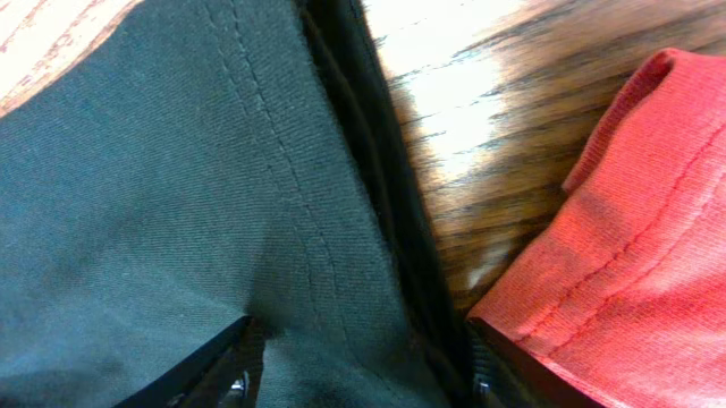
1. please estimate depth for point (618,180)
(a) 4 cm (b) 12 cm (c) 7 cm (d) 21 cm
(c)
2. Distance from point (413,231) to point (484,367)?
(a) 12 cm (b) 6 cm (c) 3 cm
(c)
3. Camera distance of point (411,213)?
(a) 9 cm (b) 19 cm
(a)
